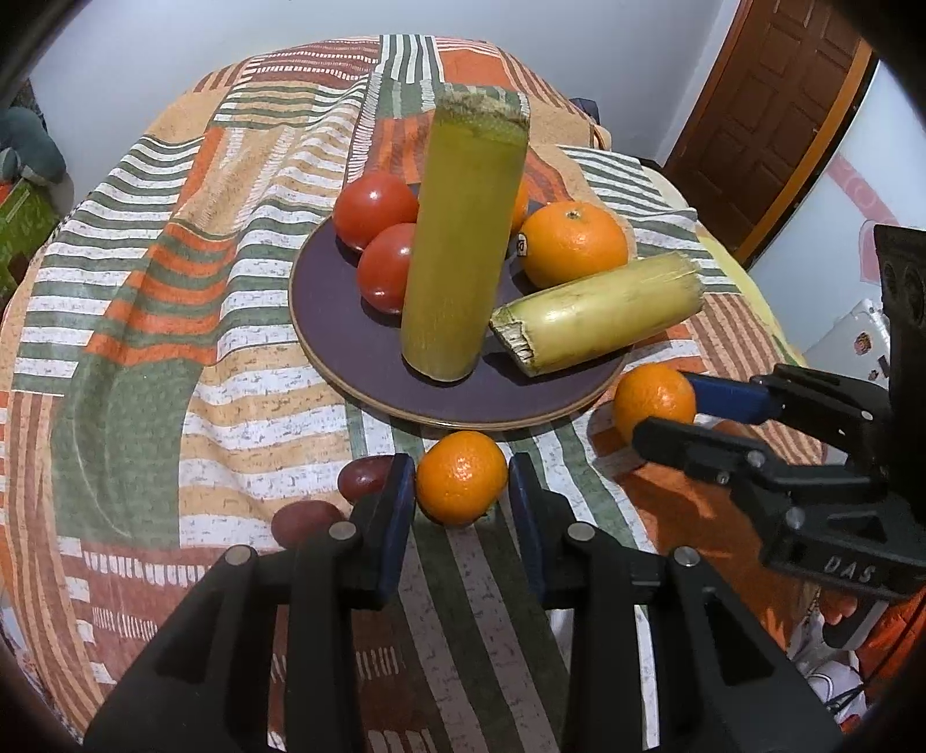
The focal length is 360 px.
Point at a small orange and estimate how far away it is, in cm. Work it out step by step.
Location: (461, 474)
Edge pixels: (425, 512), (494, 443)
Span in the image = √((494 - 425)² + (512 - 443)²) = 98 px
Real span ≈ 3.2 cm
Distance = focal length · real span / span in the image = 360 · 3.2 / 98 = 11.8 cm
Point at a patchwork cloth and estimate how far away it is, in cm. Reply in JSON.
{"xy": [165, 409], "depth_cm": 12.3}
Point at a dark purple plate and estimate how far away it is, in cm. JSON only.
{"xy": [348, 341], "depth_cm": 15.5}
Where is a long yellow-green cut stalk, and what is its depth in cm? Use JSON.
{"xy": [477, 147], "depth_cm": 9.6}
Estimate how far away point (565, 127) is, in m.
0.396
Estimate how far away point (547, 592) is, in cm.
6.3
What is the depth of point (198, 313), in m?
0.166
